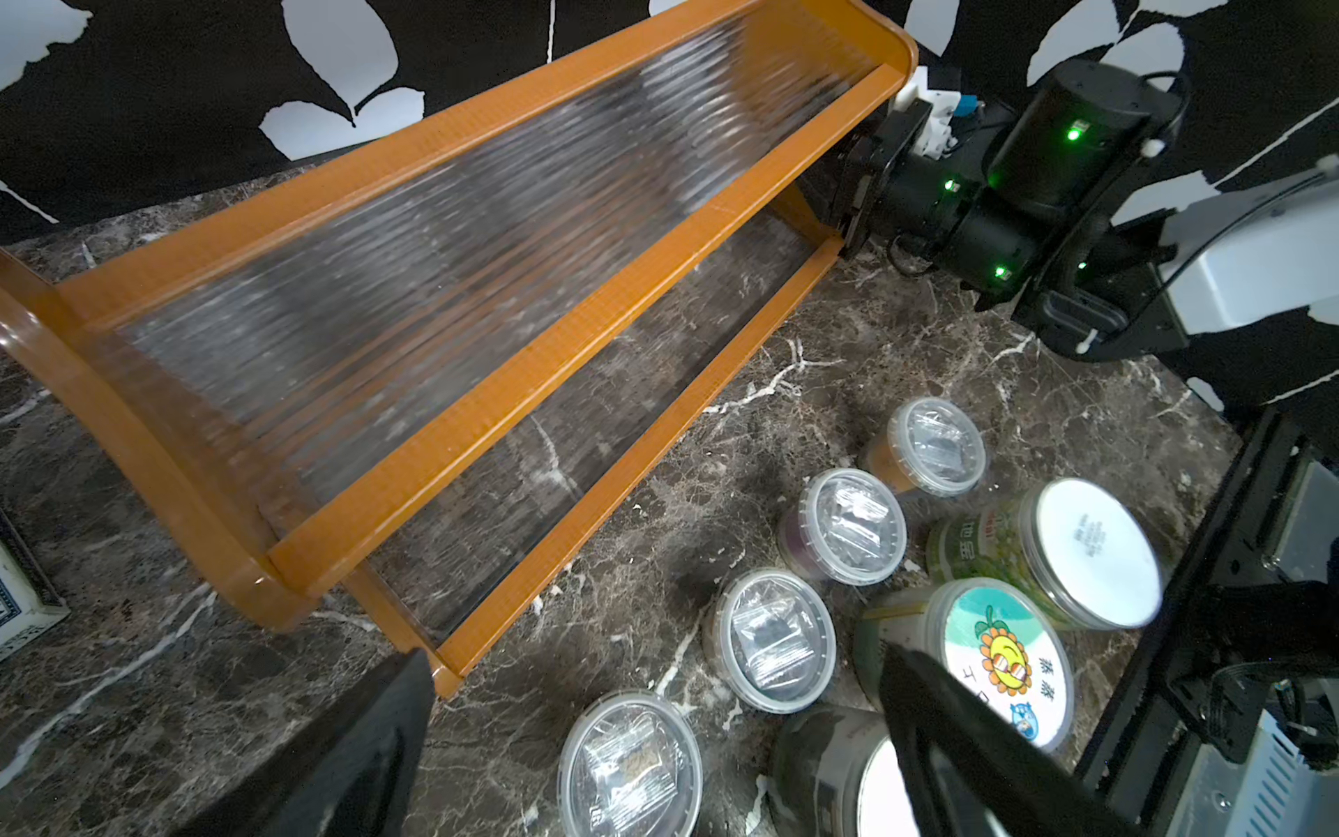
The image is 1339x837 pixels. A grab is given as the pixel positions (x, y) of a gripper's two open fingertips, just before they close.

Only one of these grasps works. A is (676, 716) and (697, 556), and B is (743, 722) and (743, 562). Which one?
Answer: B

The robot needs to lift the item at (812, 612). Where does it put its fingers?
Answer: [[740, 566], [764, 721]]

